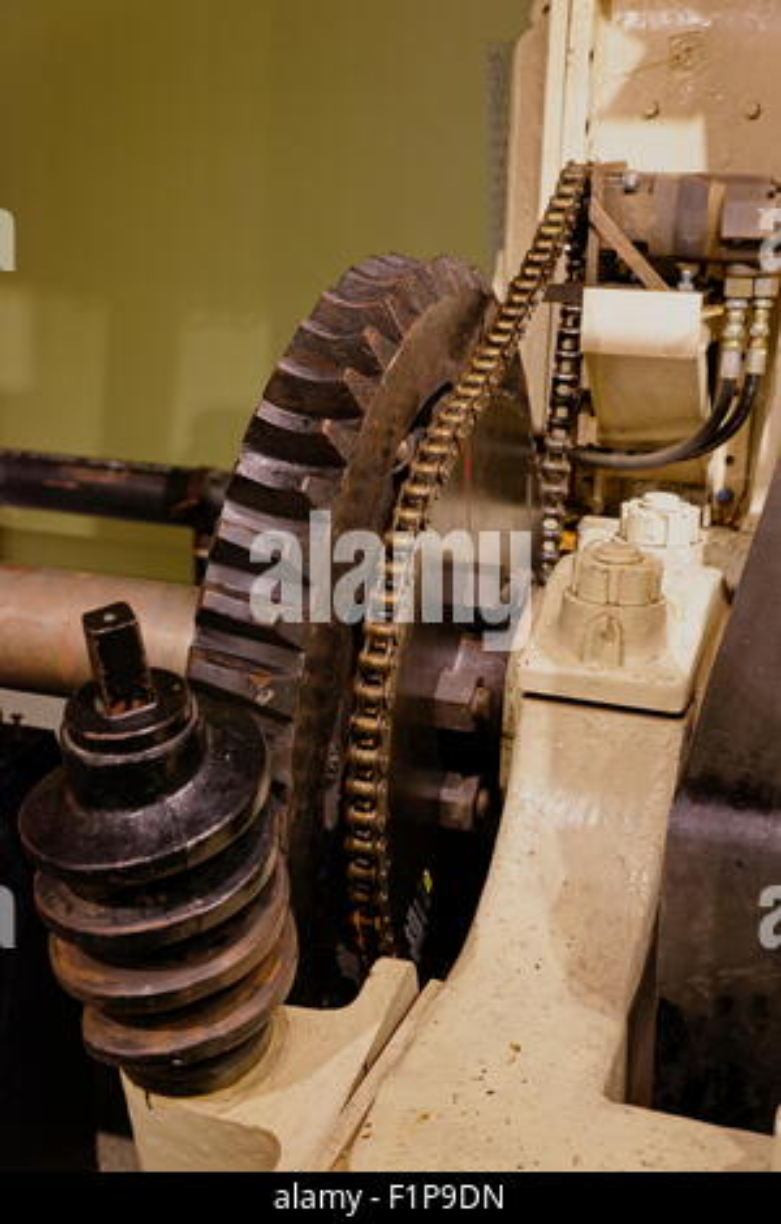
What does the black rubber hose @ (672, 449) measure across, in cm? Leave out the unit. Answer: 2.3
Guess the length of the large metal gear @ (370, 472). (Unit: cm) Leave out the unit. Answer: 64.8
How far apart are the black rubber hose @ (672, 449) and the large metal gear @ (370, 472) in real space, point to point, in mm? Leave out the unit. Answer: 693
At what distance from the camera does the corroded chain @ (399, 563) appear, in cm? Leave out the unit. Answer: 166.3
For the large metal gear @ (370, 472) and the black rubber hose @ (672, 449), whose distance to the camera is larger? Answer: black rubber hose
